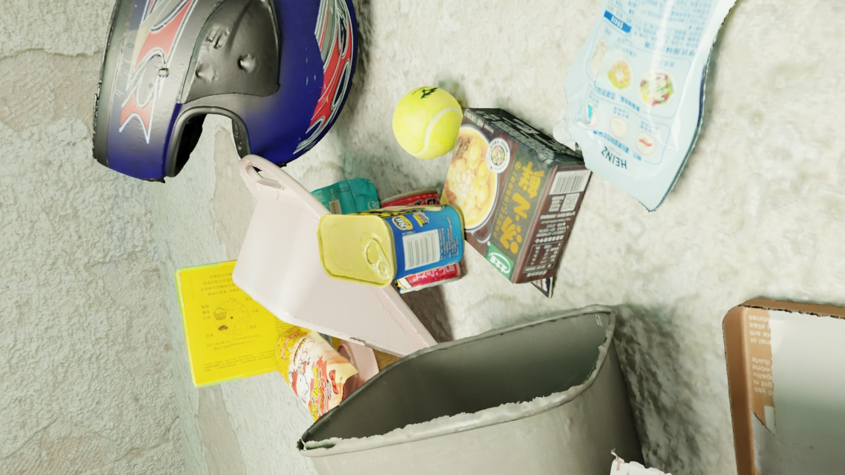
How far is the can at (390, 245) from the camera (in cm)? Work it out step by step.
Edge pixels: (319, 254), (463, 238)
Real size: about 12.3 cm
Size in the image = sqrt((463 - 319)^2 + (254 - 238)^2) = 145 px
Focal length: about 610 px
Distance from the camera = focal length * real size / size in the image = 610 * 12.3 / 145 = 51.7 cm
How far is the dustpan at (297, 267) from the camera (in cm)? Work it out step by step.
Edge pixels: (240, 160), (406, 355)
Real size: about 27.8 cm
Size in the image = sqrt((406 - 240)^2 + (355 - 160)^2) = 256 px
Distance from the camera = focal length * real size / size in the image = 610 * 27.8 / 256 = 66.2 cm
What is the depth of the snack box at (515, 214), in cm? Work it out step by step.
Edge pixels: (538, 130), (493, 266)
Real size: about 11.8 cm
Size in the image = sqrt((538 - 493)^2 + (266 - 130)^2) = 143 px
Distance from the camera = focal length * real size / size in the image = 610 * 11.8 / 143 = 50.3 cm
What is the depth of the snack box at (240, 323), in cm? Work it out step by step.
Edge pixels: (225, 261), (245, 377)
Real size: about 16.3 cm
Size in the image = sqrt((245 - 225)^2 + (377 - 261)^2) = 118 px
Distance from the camera = focal length * real size / size in the image = 610 * 16.3 / 118 = 84.3 cm
